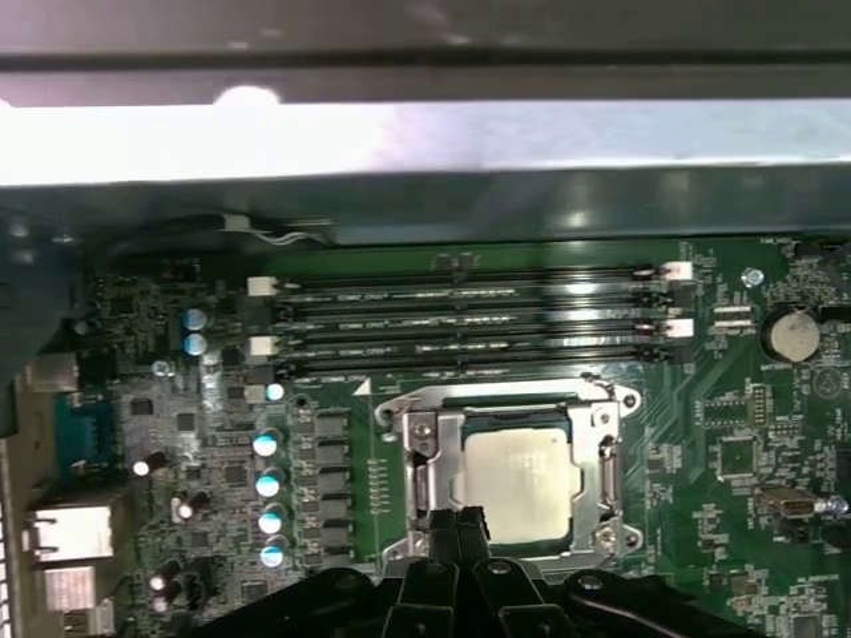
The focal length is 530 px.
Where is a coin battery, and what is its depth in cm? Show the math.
Location: (797, 336)
Edge pixels: (761, 335), (819, 335)
Apparent size = 819 - 761 = 58 px
True size ≈ 2.3 cm
Distance from the camera = focal length * true size / apparent size = 530 * 2.3 / 58 = 21.0 cm
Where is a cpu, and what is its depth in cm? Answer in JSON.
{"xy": [521, 483], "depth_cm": 19.8}
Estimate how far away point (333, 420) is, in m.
0.194
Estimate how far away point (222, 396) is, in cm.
19.7
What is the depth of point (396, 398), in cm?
20.1
